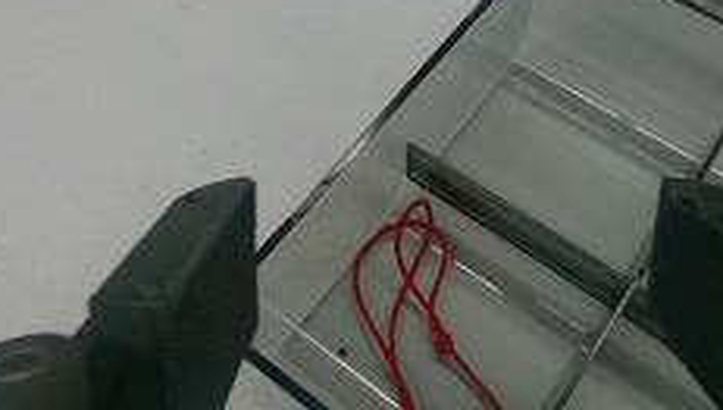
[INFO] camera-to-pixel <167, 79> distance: 0.21 m.
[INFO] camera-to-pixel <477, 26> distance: 0.16 m.
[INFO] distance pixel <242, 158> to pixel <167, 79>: 0.04 m.
